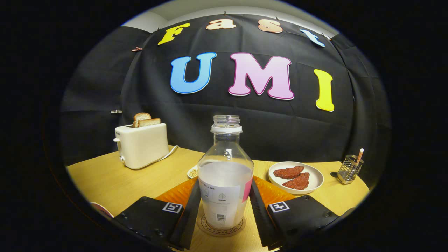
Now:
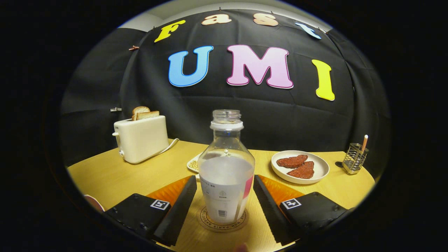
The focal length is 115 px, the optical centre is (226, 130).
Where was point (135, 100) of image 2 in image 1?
[136, 104]
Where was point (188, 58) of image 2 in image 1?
[191, 64]
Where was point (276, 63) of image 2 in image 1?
[278, 73]
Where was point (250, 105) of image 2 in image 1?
[250, 116]
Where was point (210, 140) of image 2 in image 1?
[209, 147]
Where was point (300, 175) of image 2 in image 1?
[295, 186]
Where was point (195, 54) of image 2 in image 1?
[198, 60]
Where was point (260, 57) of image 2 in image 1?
[263, 67]
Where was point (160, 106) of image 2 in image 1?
[161, 112]
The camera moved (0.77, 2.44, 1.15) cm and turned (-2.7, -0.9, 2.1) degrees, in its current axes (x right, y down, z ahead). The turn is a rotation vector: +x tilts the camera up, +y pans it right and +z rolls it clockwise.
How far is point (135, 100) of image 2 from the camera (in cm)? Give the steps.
Match in image 1: (136, 104)
Lens distortion: too large to triangulate
Depth by eye ≈ 71.5 cm
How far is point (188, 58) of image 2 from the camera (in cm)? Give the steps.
Match in image 1: (191, 64)
Lens distortion: too large to triangulate
Depth by eye ≈ 55.3 cm
